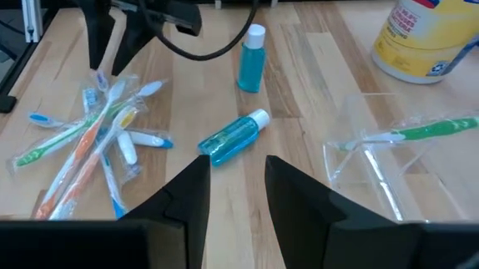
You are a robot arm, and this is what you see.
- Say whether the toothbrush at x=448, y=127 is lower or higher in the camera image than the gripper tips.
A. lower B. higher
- B
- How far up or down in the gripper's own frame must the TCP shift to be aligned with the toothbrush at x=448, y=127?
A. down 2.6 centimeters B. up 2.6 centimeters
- A
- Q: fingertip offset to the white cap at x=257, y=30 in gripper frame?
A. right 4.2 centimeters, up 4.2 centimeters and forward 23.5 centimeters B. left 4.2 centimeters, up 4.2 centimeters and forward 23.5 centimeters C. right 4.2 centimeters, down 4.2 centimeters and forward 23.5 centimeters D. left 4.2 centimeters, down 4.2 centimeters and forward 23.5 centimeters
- A
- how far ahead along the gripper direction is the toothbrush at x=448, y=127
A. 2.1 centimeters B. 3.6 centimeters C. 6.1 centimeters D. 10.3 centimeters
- D
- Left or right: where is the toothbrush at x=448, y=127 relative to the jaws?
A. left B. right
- B
